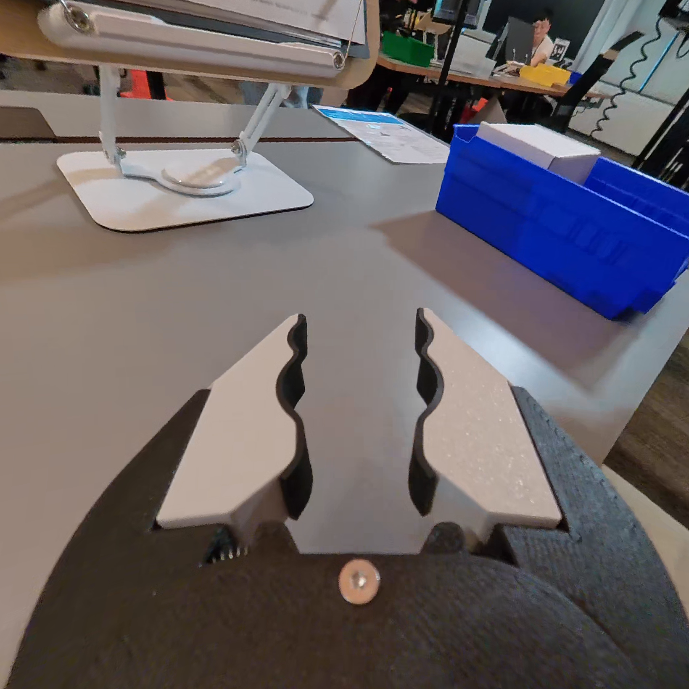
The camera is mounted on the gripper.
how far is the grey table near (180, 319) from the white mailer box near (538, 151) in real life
Roughly 40.9 cm.
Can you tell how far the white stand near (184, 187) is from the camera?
Roughly 36.8 cm.
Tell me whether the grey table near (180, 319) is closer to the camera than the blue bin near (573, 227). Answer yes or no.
Yes.
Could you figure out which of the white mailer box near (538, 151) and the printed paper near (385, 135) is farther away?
The printed paper.
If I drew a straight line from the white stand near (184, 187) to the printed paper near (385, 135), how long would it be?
Roughly 48.9 cm.
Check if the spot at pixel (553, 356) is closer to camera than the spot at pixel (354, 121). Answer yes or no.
Yes.
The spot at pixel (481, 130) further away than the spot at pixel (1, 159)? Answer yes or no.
Yes.
